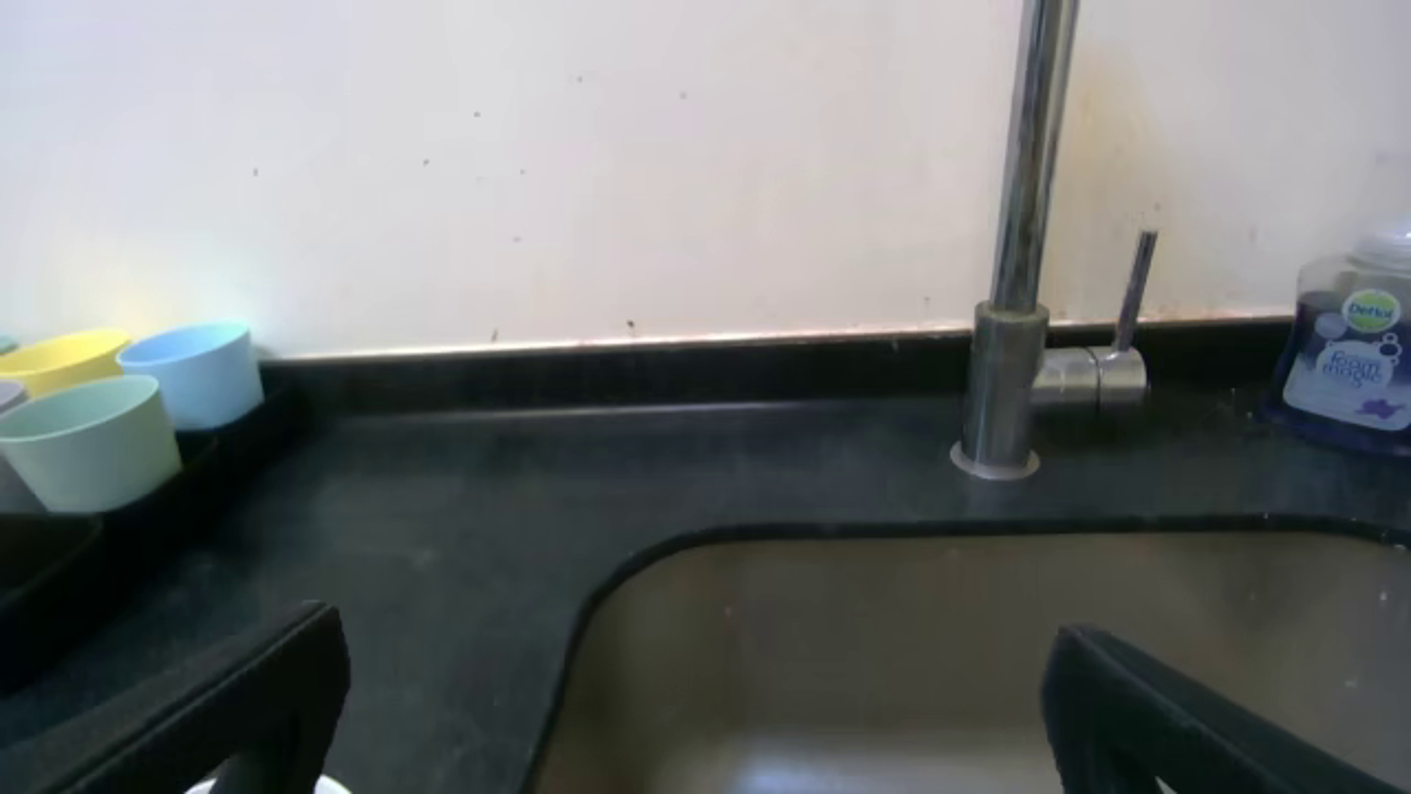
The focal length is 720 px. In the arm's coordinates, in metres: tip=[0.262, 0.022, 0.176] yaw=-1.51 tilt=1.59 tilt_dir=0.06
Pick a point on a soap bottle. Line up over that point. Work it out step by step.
Soap bottle: pixel (1350, 340)
Going straight down, the gripper lands: below the image
Error right in the image ≈ 0.330 m
Error up in the image ≈ 0.285 m
Image right, in the arm's axes = (cos(yaw), sin(yaw)) = (cos(-1.51), sin(-1.51)) = (0.061, -0.998)
Image up, in the arm's axes = (-sin(yaw), cos(yaw)) = (0.998, 0.061)
Move = error right × image right + error up × image up = 0.330 × (0.061, -0.998) + 0.285 × (0.998, 0.061) = (0.305, -0.312) m
Target = tip + move = (0.262, 0.022) + (0.305, -0.312) = (0.567, -0.290) m
Distance to move = √(0.305² + (-0.312)²) = 0.436 m
Lined up before the move (within 0.02 m)? 0.436 ≥ 0.02, so no
